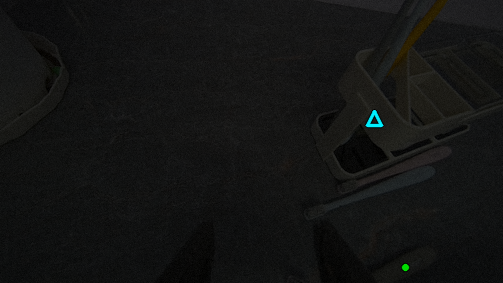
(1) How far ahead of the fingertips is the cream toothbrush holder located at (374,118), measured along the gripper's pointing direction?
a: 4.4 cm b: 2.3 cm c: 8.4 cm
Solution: c
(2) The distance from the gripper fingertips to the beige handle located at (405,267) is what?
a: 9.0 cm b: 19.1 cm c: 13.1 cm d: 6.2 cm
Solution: b
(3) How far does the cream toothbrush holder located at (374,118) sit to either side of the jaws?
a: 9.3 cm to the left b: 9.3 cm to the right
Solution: b
